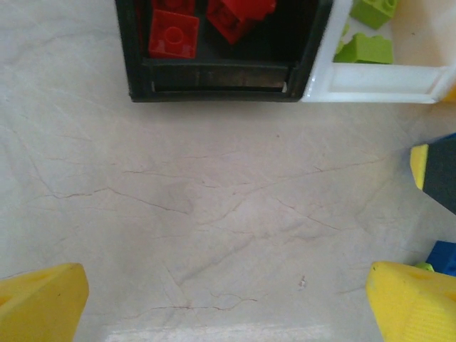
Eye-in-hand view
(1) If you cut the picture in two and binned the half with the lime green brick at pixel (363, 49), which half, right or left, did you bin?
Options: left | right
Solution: right
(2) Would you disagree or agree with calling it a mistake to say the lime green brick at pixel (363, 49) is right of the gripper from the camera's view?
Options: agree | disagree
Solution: disagree
